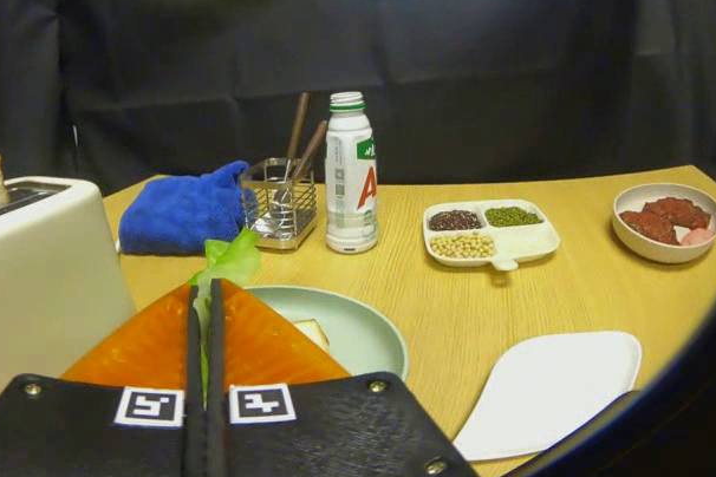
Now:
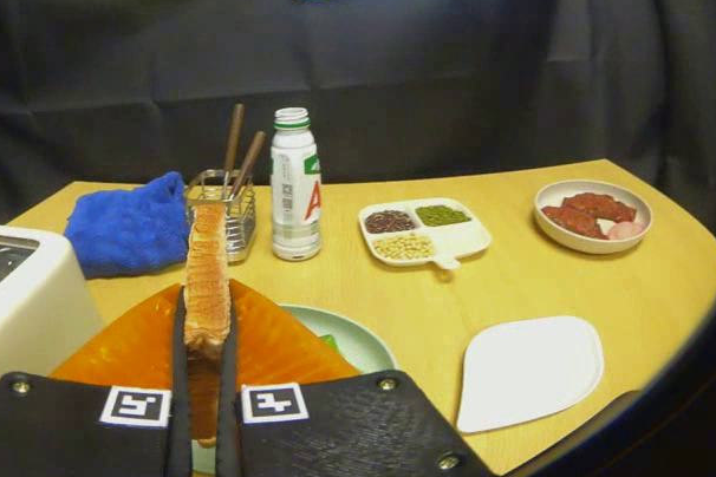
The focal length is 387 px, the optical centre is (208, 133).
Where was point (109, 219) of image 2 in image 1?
[171, 199]
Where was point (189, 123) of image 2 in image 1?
[269, 120]
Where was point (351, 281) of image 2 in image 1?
[399, 278]
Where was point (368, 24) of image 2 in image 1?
[441, 16]
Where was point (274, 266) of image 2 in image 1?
[324, 257]
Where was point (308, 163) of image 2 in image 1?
[362, 147]
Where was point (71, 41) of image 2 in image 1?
[160, 42]
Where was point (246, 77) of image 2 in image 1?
[322, 72]
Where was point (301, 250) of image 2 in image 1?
[353, 242]
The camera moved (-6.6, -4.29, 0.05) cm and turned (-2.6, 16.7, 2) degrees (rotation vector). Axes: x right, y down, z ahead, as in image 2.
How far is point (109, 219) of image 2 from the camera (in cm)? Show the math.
In image 1: (171, 199)
Lens distortion: too large to triangulate
Depth ≈ 47.8 cm
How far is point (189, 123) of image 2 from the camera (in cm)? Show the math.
In image 1: (269, 120)
Lens distortion: small
Without the rotation = (269, 120) rotated by (2.6, -16.7, -2) degrees = (155, 102)
Shift in x = 155 − 189 = -34 px
Pixels from centre = 155 − 208 = -53 px
Depth = (focal length × move right − pixels from centre × move ahead) / shift = (387 × (-6.6) − (-53) × 0.05) / (-34) = (-2554.2 − (-2.65)) / (-34) = -2551.55 / (-34) = 75.0 cm
